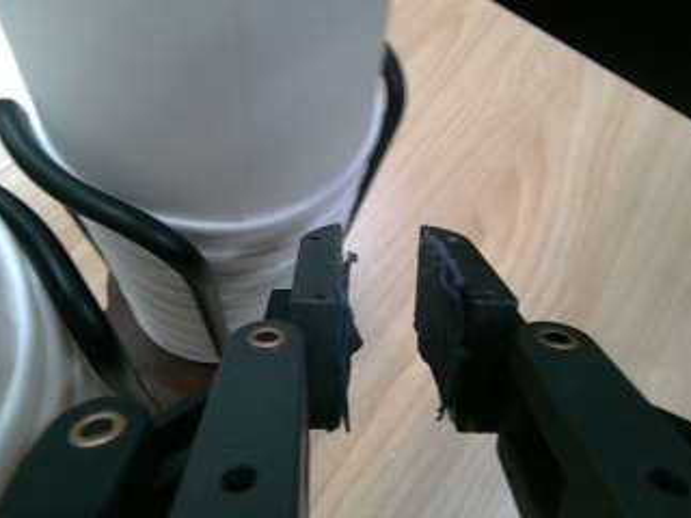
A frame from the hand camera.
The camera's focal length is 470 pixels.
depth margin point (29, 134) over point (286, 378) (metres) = 0.036
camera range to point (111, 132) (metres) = 0.084
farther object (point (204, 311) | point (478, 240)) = point (478, 240)
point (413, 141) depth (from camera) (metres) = 0.299
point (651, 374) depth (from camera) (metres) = 0.253
